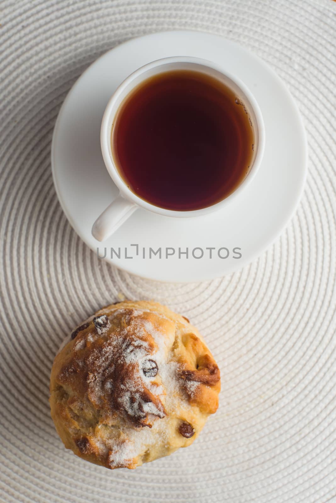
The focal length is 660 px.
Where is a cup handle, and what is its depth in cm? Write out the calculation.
Location: (112, 218)
Endpoints: (94, 237), (129, 201)
Size in the image = √((129 - 94)² + (237 - 201)²) = 50 px
Real size ≈ 2.5 cm
Distance from the camera = focal length × real size / size in the image = 660 × 2.5 / 50 = 33.0 cm
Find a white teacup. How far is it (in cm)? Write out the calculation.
Location: (107, 124)
Endpoints: (92, 234), (226, 72)
Size in the image = √((226 - 92)² + (234 - 72)²) = 210 px
Real size ≈ 10.8 cm
Distance from the camera = focal length × real size / size in the image = 660 × 10.8 / 210 = 33.9 cm
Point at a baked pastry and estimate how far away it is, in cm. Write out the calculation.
Location: (132, 385)
Endpoints: (62, 438), (199, 335)
Size in the image = √((199 - 62)² + (438 - 335)²) = 171 px
Real size ≈ 9.3 cm
Distance from the camera = focal length × real size / size in the image = 660 × 9.3 / 171 = 35.9 cm
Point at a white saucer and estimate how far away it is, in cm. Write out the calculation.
Location: (178, 232)
Endpoints: (55, 128), (297, 202)
Size in the image = √((297 - 55)² + (202 - 128)²) = 253 px
Real size ≈ 14.1 cm
Distance from the camera = focal length × real size / size in the image = 660 × 14.1 / 253 = 36.8 cm
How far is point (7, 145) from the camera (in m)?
0.411
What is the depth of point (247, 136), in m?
0.358
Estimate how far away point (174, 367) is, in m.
0.360
